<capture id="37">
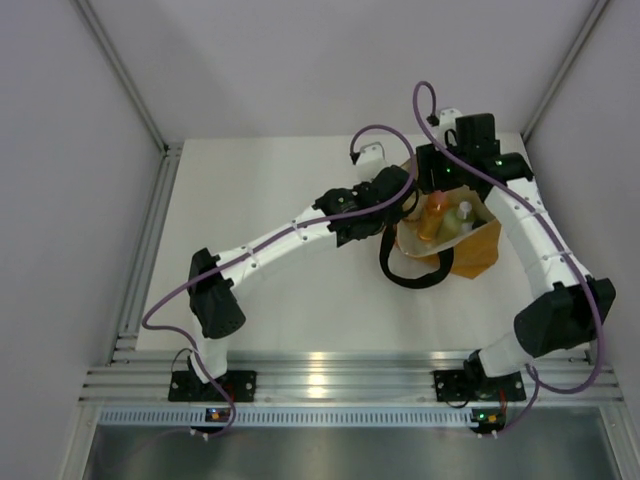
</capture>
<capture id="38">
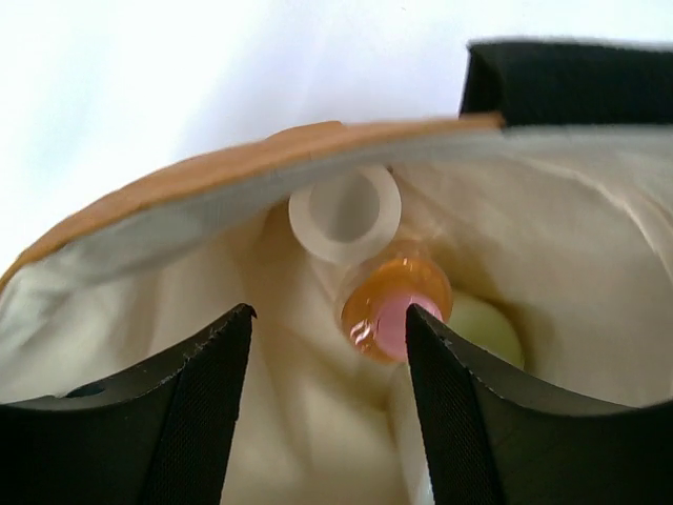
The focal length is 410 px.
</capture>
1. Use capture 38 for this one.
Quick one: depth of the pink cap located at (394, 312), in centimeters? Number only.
19.1
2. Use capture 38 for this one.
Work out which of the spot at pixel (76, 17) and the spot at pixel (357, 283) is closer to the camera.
spot at pixel (357, 283)
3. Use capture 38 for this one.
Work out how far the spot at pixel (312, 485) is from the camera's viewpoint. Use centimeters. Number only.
27.9
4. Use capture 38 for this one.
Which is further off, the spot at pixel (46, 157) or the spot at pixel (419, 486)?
spot at pixel (46, 157)
